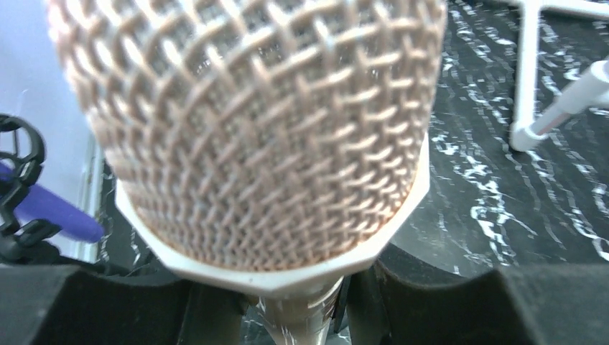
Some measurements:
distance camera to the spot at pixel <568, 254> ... 43.4 cm
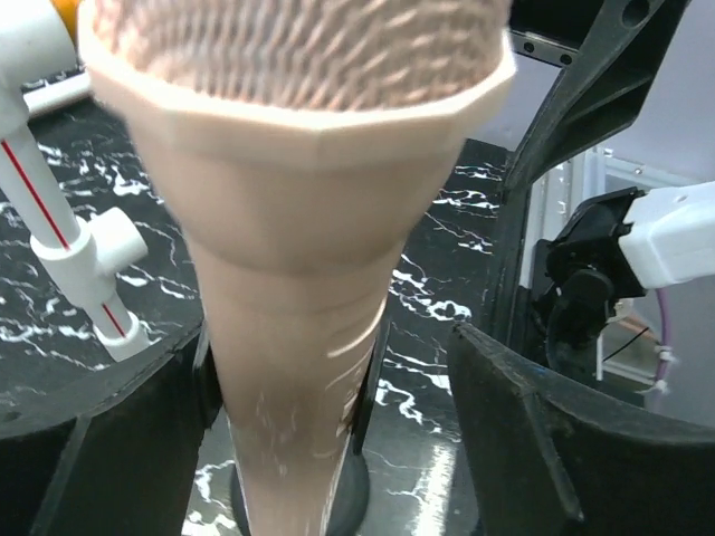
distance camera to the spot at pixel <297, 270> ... 6.2 cm
